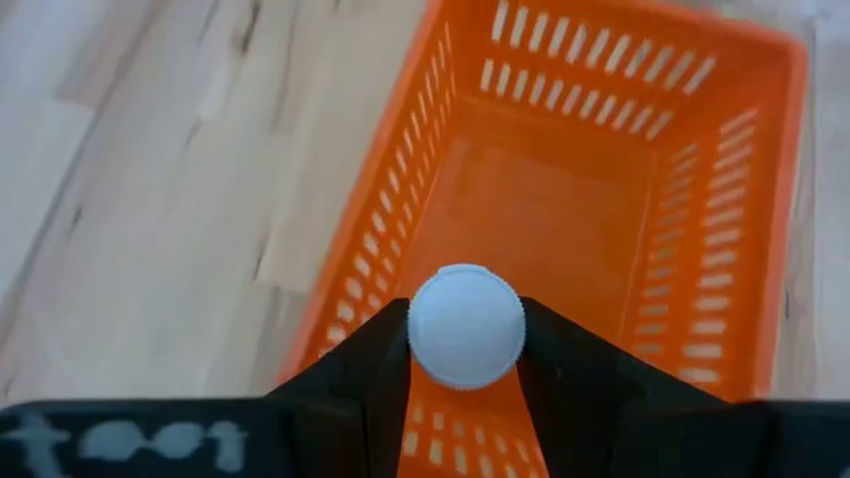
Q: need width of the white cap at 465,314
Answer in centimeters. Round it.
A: 3 cm, roughly.
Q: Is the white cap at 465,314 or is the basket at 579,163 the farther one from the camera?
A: The more distant is the basket.
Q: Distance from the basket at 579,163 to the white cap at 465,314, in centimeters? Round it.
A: Just about 11 cm.
